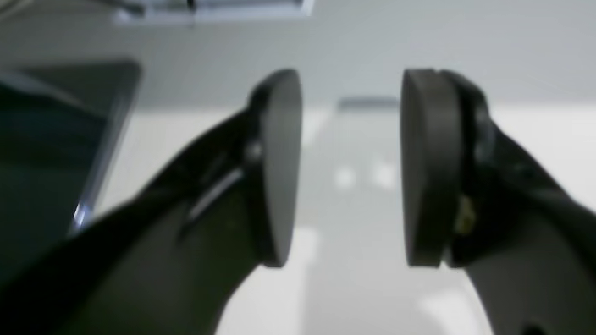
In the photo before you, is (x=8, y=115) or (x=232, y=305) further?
(x=8, y=115)

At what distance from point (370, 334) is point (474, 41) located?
0.226m

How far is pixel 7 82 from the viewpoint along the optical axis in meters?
0.534

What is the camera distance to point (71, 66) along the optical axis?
0.502 meters

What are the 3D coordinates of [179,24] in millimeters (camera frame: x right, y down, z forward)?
(-119, -146, 483)

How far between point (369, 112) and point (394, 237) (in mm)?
101

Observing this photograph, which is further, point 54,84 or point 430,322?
point 54,84

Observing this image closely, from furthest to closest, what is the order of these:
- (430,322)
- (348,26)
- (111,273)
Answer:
(348,26)
(430,322)
(111,273)

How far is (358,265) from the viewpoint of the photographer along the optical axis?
12.48 inches

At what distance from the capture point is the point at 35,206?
44.7 centimetres

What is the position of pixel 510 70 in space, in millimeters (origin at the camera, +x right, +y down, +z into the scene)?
(156, -71, 316)

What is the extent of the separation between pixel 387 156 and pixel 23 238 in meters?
0.325

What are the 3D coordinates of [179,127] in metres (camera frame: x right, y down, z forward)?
(-0.104, -0.037, 0.434)

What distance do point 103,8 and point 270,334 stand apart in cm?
40.5

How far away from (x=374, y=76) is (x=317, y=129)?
0.206 ft

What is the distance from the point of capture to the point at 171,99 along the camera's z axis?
17.75 inches

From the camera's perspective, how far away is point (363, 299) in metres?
0.308

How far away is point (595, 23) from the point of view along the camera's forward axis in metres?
0.299

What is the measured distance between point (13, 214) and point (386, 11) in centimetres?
37.9

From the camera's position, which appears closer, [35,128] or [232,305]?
[232,305]

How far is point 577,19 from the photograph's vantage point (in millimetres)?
306

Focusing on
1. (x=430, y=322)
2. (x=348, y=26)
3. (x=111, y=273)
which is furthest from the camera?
(x=348, y=26)

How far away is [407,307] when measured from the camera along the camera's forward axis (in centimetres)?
29.3
